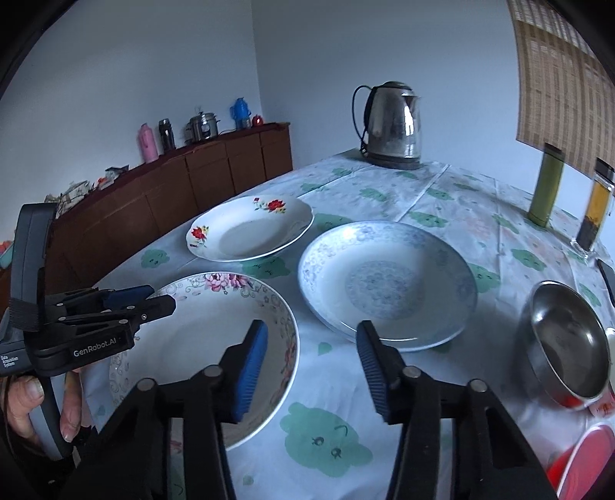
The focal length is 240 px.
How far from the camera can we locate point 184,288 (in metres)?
0.219

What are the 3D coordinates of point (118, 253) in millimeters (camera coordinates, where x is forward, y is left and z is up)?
(1360, 1447, 84)

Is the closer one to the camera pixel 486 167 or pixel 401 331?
pixel 401 331

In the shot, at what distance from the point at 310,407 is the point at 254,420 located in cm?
4.3

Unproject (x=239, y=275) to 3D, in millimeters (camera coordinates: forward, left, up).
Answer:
(218, 67, -10)

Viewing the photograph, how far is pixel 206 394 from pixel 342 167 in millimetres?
606

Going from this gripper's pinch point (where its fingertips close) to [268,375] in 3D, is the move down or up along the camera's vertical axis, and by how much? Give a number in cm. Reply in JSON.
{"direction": "down", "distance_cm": 4.6}

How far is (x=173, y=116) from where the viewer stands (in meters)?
1.582

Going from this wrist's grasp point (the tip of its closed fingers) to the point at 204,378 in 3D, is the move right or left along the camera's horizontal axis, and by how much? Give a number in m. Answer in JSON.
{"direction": "left", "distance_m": 0.038}

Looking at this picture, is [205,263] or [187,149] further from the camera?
[187,149]

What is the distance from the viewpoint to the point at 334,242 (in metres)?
0.267

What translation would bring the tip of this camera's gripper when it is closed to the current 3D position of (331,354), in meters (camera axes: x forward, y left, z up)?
(0.052, -0.017, -0.036)

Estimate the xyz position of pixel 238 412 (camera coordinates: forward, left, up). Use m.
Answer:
(0.065, 0.024, -0.049)

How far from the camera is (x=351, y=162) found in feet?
2.016

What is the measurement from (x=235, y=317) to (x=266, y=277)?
6.6 centimetres

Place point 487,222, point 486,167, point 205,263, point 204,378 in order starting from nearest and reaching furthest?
1. point 204,378
2. point 205,263
3. point 487,222
4. point 486,167

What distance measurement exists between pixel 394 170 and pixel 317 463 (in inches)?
24.61

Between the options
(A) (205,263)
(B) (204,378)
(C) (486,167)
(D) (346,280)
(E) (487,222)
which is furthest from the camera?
(C) (486,167)

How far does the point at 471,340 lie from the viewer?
0.564 feet

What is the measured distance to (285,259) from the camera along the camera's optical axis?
11.13 inches

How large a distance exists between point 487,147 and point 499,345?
1758 mm

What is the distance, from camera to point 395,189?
1.459 feet

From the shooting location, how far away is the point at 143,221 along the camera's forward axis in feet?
4.798

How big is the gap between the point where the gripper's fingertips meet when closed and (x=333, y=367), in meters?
0.063

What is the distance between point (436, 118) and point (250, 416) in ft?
6.393

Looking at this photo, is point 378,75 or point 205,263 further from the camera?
point 378,75

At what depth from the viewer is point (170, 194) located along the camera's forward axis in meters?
1.572
